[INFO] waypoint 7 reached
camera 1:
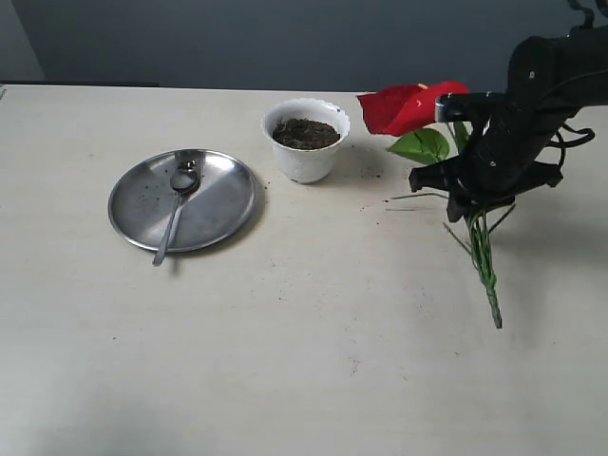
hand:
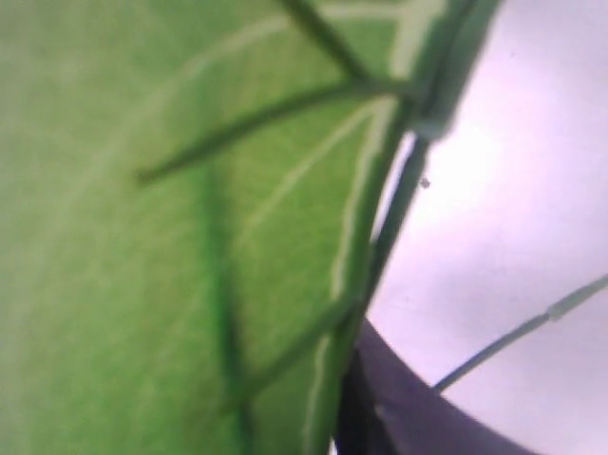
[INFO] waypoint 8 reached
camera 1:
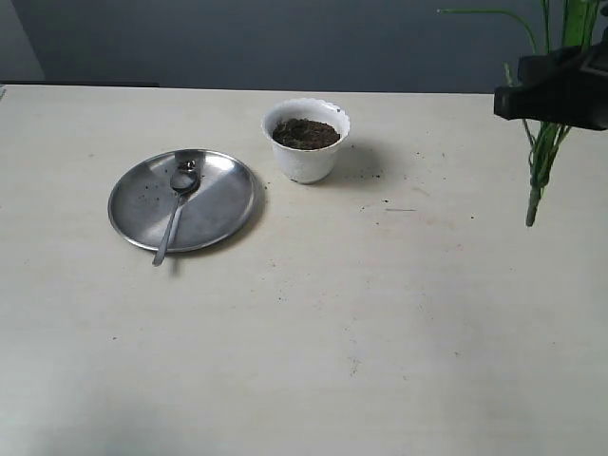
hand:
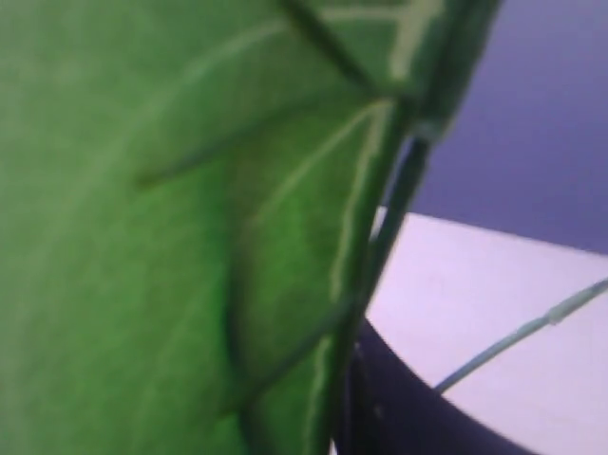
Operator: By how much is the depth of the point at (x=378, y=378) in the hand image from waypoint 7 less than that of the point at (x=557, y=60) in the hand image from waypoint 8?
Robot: 58.6 cm.
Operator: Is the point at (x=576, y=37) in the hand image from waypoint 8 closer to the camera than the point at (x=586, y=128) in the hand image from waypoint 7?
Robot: No.
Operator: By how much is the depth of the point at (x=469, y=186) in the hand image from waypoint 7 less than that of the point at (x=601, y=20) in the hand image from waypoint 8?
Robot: 46.1 cm.
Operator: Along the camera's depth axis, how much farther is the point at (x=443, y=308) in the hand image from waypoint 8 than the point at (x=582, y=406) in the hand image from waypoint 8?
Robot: 6.8 cm.
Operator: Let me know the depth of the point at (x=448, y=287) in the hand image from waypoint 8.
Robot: 49.9 cm.
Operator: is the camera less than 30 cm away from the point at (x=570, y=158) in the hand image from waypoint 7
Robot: Yes.
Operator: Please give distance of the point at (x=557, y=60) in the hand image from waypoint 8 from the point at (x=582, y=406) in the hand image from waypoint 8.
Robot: 47.2 cm.
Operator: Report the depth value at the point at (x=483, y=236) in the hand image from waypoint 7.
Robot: 16.5 cm.
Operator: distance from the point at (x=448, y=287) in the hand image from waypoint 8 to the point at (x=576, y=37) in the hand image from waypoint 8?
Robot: 40.9 cm.
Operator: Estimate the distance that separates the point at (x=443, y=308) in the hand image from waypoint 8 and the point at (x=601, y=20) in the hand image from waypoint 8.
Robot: 45.5 cm.
